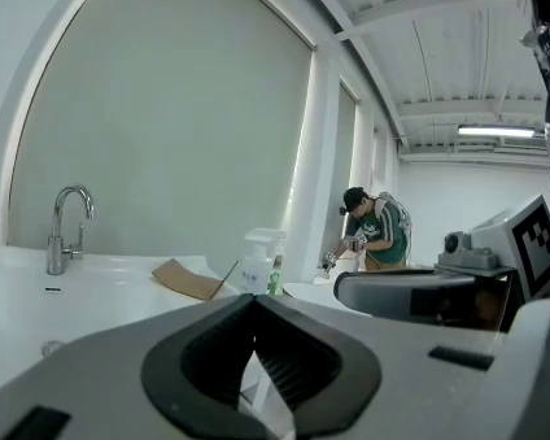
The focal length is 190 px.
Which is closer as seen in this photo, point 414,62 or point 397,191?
point 414,62

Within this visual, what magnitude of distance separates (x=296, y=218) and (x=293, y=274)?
41.5cm

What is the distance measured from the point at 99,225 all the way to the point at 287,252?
3.928 ft

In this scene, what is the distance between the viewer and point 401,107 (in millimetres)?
2613

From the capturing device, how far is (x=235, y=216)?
109.8 centimetres

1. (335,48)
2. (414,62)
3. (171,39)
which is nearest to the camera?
(171,39)

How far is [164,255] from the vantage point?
0.809 metres

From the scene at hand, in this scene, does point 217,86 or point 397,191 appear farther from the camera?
point 397,191

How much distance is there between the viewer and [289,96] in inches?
51.03

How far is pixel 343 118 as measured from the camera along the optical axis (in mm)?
1995

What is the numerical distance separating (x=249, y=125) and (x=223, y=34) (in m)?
0.571

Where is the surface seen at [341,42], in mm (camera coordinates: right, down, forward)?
(751, -1820, 1528)

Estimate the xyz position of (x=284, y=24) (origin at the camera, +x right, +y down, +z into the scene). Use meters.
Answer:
(0.124, -1.567, 1.135)

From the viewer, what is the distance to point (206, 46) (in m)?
0.749

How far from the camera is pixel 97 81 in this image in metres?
0.454

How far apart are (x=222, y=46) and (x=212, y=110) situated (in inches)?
16.39

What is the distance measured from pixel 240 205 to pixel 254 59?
0.947 m

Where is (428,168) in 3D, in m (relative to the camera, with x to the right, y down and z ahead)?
(2.936, -0.916, 3.159)

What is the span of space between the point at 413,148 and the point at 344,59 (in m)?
2.751

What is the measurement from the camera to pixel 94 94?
459mm

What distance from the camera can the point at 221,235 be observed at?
104.2cm

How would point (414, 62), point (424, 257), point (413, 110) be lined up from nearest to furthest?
point (414, 62) → point (413, 110) → point (424, 257)

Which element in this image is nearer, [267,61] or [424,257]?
[267,61]
